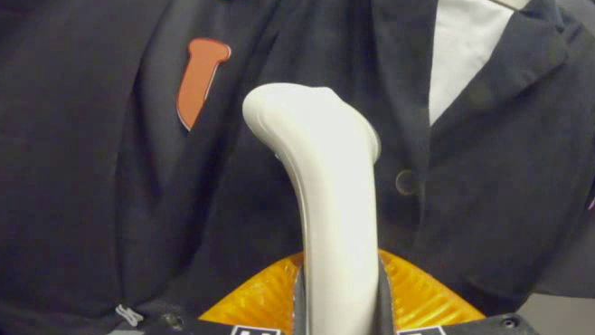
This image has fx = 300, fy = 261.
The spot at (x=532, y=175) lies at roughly 19.8 centimeters from the camera.
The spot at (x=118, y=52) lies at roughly 66.2 centimeters from the camera.
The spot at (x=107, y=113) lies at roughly 72.0 centimeters from the camera.
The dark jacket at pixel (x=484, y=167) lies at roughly 20.5 centimeters from the camera.
